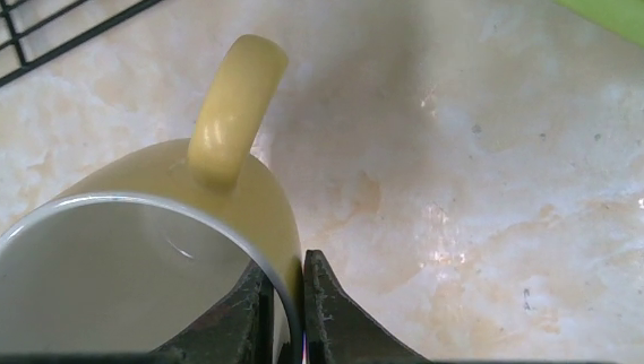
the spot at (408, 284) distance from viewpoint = 237 mm
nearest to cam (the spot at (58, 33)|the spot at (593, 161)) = The spot at (593, 161)
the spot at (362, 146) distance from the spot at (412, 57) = 45 mm
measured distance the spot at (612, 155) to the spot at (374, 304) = 125 mm
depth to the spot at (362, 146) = 229 mm
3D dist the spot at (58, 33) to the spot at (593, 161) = 283 mm
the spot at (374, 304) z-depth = 246 mm
